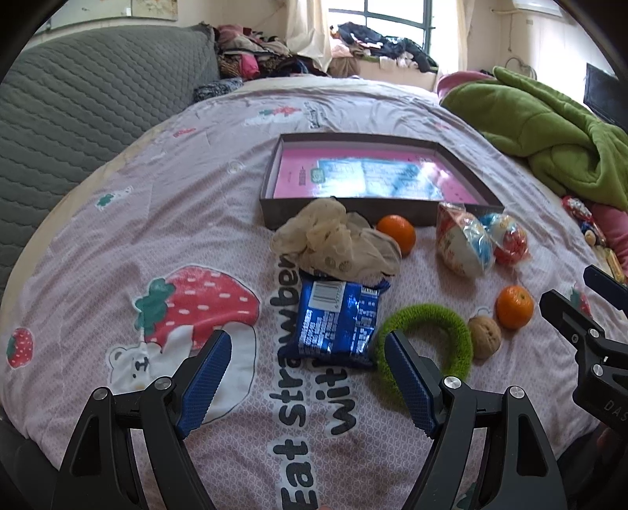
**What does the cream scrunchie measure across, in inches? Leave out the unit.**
3.4

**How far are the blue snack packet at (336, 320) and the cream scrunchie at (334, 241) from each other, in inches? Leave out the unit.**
2.1

